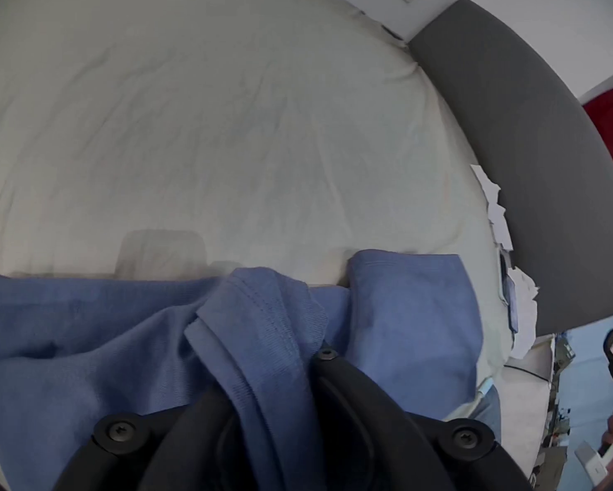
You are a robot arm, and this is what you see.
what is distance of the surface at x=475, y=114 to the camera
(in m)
Seen from the camera, the surface at x=475, y=114 lies at a depth of 0.664 m.
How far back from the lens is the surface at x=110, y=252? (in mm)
From the lens, the surface at x=110, y=252 is about 101 mm away.
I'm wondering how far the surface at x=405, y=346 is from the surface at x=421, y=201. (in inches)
The real-world distance between the surface at x=421, y=201 and the surface at x=405, y=346 is approximately 8.3 in.
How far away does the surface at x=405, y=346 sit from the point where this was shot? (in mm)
Relative to the camera, the surface at x=405, y=346 sits at a depth of 160 mm.
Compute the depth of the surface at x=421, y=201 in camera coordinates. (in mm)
Relative to the camera, the surface at x=421, y=201 sits at a depth of 297 mm.
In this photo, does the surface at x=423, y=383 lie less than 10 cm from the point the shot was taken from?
No
